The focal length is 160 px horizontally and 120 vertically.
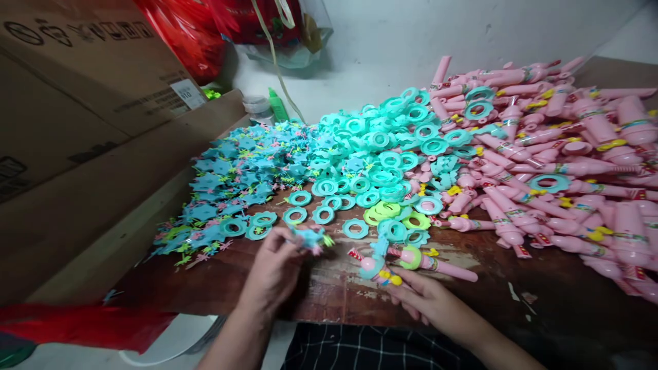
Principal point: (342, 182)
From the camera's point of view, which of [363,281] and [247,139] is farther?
[247,139]

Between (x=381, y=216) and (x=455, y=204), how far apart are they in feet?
0.532

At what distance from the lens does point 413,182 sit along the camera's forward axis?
16.14 inches

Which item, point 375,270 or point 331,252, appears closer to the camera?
point 375,270

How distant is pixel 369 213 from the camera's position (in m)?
0.388

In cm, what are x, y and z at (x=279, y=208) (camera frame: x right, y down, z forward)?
(-16.5, 8.9, 42.2)

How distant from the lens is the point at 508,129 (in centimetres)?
38.3

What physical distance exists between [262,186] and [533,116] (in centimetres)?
70.0

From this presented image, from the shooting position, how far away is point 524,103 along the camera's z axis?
0.386m

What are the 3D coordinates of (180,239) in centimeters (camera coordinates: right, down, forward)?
(-33.5, 15.5, 33.2)

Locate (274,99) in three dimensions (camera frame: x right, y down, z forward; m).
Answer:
(-0.255, -0.418, 0.602)

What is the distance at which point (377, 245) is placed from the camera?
30.4 cm

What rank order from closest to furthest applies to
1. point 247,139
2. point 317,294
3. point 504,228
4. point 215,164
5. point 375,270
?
point 375,270, point 317,294, point 504,228, point 215,164, point 247,139

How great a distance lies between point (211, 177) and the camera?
390mm

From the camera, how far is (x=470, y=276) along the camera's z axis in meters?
0.289

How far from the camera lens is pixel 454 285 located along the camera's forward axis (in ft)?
0.953

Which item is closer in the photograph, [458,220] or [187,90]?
[458,220]

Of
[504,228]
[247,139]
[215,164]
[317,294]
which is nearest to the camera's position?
[317,294]

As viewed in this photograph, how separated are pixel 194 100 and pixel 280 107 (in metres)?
0.266

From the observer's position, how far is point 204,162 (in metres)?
0.416

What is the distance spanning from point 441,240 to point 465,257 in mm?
54

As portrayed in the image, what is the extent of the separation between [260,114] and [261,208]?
1.581ft

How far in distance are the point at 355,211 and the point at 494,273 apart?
0.308 m
